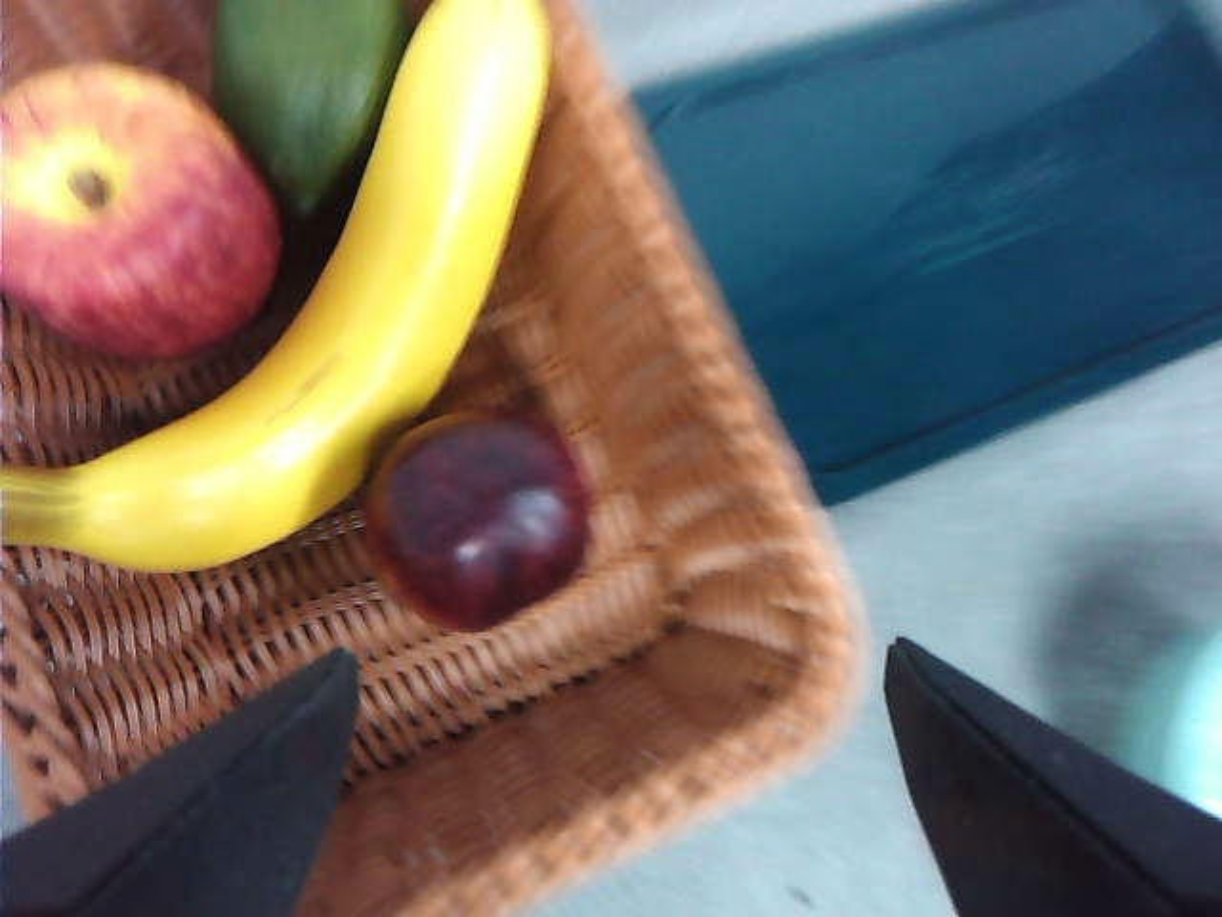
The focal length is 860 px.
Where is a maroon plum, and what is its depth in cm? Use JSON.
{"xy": [480, 522], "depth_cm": 21.4}
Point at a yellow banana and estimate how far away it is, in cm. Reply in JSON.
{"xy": [365, 365], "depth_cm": 23.6}
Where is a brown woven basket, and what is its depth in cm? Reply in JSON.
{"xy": [707, 575], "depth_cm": 26.0}
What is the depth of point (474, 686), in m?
0.26
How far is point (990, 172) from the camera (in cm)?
33.7
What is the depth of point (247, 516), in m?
0.22
